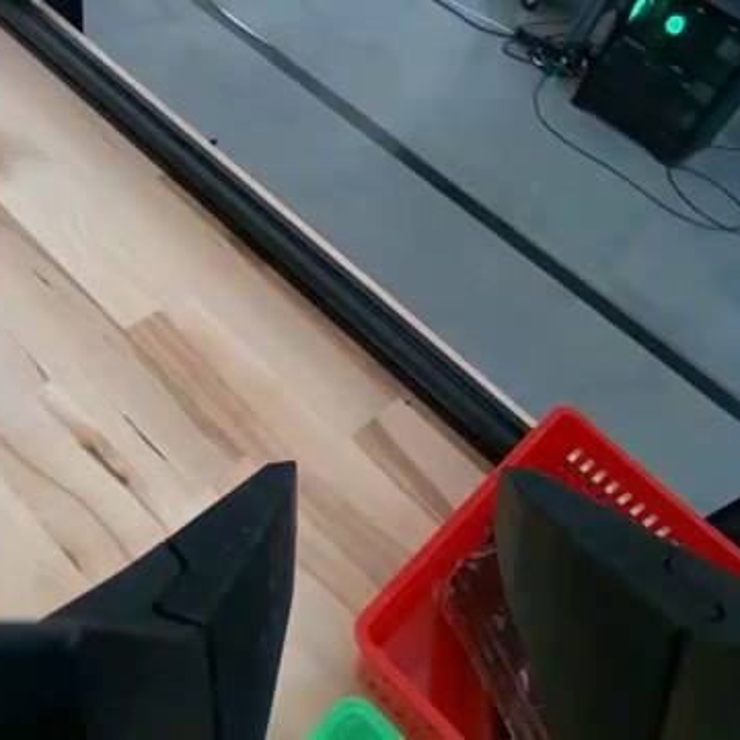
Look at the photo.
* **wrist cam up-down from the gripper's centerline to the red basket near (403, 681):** down 113 millimetres
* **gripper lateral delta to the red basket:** right 12 millimetres
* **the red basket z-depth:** 214 millimetres
